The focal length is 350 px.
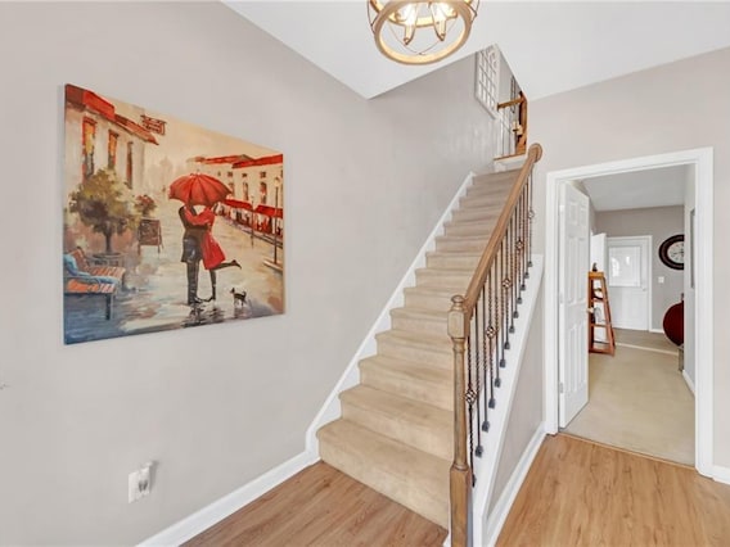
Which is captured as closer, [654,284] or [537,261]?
[537,261]

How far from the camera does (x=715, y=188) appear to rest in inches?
84.5

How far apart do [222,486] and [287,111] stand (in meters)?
2.08

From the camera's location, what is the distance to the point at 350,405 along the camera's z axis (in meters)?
2.38

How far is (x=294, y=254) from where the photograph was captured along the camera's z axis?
2117 mm

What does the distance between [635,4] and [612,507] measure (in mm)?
2643

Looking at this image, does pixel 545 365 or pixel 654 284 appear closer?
pixel 545 365

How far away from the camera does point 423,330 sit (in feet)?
9.03

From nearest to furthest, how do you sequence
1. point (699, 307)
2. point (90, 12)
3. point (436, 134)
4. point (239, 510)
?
point (90, 12) < point (239, 510) < point (699, 307) < point (436, 134)

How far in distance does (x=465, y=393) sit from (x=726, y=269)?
1.88 meters

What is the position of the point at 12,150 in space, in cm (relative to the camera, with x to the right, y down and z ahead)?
(-117, -41, 117)

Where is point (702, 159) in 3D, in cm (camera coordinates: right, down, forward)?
(211, -71, 219)

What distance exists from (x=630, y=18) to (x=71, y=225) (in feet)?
9.39

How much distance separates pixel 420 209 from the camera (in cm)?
337

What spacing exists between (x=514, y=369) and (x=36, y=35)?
8.47 ft

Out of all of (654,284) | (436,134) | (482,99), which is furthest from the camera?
(654,284)

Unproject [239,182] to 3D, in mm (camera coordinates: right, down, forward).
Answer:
(-643, -465, 1807)

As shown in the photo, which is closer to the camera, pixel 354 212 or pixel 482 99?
pixel 354 212

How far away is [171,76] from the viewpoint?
157cm

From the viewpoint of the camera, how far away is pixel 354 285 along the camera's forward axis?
2.57m

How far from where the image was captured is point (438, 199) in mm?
3680

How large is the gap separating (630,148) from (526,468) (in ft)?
7.44

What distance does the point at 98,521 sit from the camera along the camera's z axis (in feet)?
4.56
